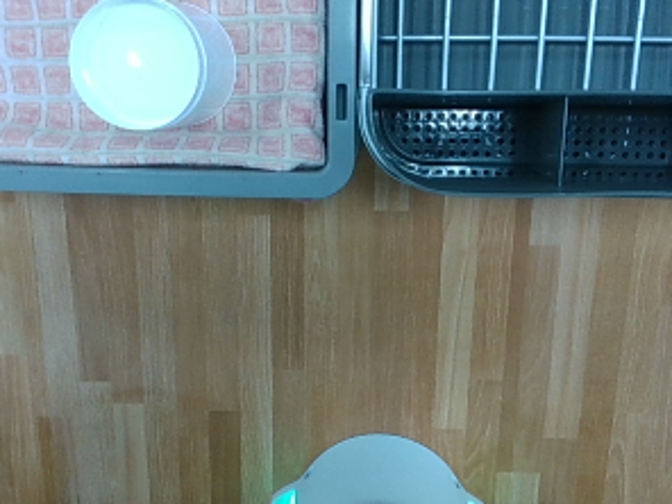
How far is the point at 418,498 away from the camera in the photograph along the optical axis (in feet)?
1.74

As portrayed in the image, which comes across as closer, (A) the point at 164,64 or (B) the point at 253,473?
(A) the point at 164,64

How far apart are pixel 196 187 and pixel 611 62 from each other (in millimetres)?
282

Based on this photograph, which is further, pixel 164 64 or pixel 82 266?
pixel 82 266

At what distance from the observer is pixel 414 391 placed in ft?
1.87

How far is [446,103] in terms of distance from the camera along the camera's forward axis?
424 millimetres

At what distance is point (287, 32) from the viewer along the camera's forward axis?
1.349 feet

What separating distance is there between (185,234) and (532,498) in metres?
0.36

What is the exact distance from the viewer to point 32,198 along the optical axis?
548 millimetres

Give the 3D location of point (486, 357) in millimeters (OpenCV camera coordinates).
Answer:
(122, 85, 560)

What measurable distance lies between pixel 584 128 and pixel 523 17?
0.08m

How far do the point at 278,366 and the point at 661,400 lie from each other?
31.1 cm

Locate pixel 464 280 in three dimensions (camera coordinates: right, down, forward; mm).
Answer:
(101, 22, 544)

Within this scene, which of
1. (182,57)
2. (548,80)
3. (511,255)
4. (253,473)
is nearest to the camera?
(182,57)

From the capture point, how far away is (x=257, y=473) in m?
0.60

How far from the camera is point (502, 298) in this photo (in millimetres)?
545

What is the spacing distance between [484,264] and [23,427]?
0.41m

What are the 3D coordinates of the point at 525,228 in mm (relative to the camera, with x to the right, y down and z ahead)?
(144, -18, 529)

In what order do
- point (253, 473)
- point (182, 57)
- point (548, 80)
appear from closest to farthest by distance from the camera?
1. point (182, 57)
2. point (548, 80)
3. point (253, 473)

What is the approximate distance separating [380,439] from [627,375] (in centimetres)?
20.6

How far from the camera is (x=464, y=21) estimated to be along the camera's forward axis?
0.46m

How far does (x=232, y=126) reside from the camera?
1.401ft

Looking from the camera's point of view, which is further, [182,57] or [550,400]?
[550,400]
